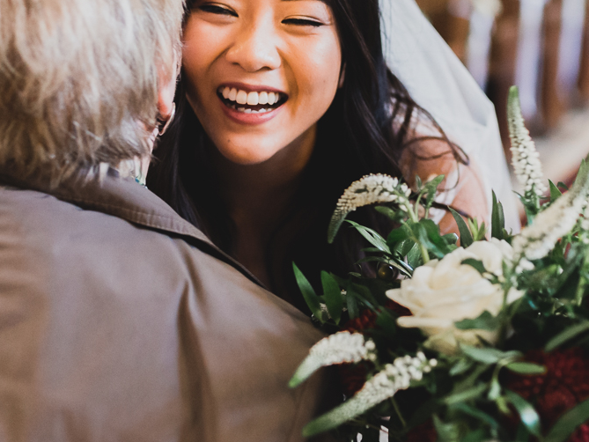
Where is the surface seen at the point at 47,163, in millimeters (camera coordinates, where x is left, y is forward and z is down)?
(244, 1091, -57)

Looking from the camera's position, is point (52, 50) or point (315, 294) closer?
point (52, 50)

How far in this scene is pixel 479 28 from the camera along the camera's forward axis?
5650 millimetres

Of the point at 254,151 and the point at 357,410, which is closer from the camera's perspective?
the point at 357,410

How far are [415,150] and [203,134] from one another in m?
0.39

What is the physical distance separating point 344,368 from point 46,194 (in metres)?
0.35

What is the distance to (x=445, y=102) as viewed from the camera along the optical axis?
2.34 m

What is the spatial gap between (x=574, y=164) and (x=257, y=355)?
5.48 meters

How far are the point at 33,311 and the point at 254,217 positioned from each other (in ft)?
3.63

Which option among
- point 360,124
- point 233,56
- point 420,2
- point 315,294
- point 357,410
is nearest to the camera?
point 357,410

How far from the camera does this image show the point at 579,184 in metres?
1.08

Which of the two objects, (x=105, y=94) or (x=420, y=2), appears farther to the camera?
(x=420, y=2)

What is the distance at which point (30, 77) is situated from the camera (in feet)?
3.35

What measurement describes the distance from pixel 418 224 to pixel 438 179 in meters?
0.09

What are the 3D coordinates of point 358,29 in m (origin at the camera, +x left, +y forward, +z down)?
(-0.10, 1.77, -0.31)

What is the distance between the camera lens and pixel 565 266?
1123 millimetres

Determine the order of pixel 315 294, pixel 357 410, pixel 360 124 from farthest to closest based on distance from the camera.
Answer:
pixel 360 124, pixel 315 294, pixel 357 410

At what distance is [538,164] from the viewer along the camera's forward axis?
124cm

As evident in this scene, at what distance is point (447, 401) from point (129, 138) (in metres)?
0.41

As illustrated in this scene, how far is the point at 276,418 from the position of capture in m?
1.04

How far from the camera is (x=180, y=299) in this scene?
41.3 inches

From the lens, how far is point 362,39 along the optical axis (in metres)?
1.78

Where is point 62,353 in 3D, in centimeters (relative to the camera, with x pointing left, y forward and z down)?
(21, 99, 12)
